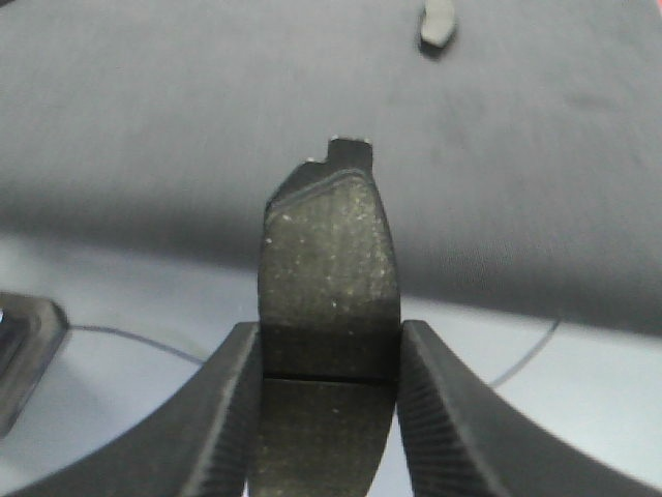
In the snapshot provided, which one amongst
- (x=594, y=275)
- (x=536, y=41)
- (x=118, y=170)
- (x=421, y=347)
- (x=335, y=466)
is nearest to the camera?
(x=421, y=347)

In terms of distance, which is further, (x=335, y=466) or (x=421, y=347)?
(x=335, y=466)

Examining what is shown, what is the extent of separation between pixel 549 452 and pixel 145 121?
47.1cm

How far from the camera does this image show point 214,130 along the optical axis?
0.466m

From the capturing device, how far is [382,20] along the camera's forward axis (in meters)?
0.573

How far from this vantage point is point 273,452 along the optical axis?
126mm

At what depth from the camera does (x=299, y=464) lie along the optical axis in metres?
0.127

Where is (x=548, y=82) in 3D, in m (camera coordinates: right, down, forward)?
(0.210, -0.145, 0.494)

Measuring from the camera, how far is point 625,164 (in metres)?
0.429

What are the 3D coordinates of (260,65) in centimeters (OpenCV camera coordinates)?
(-7.2, -17.2, 52.5)

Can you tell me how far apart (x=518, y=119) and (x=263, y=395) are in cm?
41.7

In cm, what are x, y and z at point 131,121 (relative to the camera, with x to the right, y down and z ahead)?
(-18.4, -10.3, 47.7)

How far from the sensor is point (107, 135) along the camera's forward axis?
0.467 metres

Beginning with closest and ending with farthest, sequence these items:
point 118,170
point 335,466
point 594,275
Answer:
point 335,466, point 594,275, point 118,170

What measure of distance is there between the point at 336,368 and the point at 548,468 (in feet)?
0.196

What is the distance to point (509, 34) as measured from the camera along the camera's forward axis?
54.6 cm

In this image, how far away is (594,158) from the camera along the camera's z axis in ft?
1.423

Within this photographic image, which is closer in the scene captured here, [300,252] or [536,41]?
[300,252]

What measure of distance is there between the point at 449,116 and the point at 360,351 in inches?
15.28

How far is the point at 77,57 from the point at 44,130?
0.378 feet

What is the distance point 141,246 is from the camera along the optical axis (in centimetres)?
42.5

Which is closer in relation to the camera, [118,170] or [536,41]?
[118,170]

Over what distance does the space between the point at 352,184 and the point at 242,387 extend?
0.051 metres
